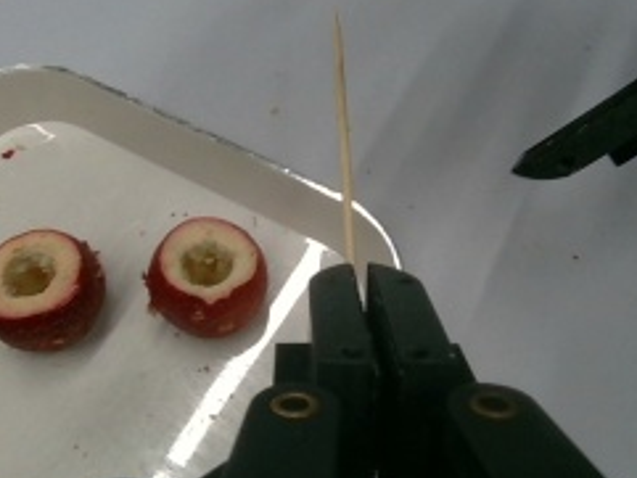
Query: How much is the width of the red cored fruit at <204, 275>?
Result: about 30 millimetres
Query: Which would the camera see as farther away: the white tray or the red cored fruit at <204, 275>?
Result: the white tray
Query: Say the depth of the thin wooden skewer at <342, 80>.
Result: about 201 millimetres
